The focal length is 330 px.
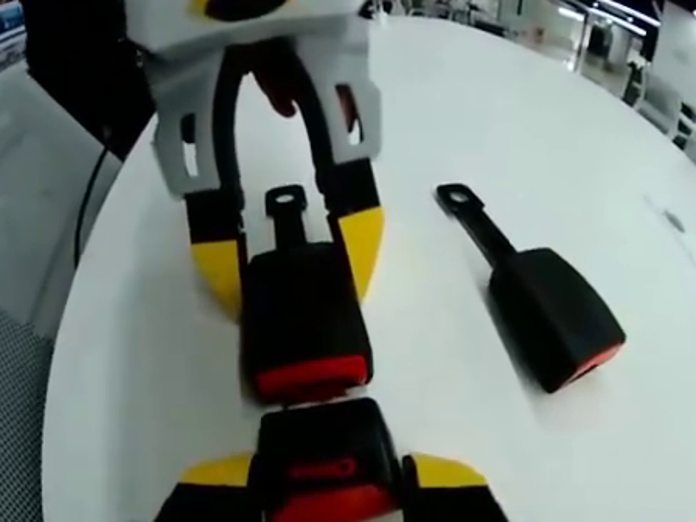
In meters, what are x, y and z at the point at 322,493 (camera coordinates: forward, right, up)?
(0.086, -0.007, -0.074)

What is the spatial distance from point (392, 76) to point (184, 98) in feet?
1.330

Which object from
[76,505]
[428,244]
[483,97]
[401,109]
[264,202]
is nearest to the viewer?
[76,505]

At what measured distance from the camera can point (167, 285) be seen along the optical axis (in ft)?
0.572

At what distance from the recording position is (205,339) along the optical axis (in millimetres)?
151

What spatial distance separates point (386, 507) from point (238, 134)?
1.079ft

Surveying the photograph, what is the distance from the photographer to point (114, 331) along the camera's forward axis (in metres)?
0.153

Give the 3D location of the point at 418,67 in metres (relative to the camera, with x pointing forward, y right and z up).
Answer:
(0.482, 0.124, 0.335)

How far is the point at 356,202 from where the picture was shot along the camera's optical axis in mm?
145

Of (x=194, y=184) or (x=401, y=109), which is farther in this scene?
(x=401, y=109)

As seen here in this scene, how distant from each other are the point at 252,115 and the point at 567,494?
1.364 feet

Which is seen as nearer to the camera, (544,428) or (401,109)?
(544,428)

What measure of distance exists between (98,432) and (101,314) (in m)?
0.078

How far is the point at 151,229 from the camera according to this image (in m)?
0.211

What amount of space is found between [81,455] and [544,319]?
0.238m

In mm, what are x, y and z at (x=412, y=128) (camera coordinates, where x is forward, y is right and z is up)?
(301, 64, 132)

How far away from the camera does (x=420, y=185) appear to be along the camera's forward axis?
23.4cm

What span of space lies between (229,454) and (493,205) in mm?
225

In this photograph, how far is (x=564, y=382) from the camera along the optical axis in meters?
0.117

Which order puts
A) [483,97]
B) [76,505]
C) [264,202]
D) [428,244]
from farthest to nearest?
[483,97], [264,202], [428,244], [76,505]

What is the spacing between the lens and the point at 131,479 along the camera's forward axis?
0.099 meters

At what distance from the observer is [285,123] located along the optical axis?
31.2cm

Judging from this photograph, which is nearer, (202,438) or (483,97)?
(202,438)
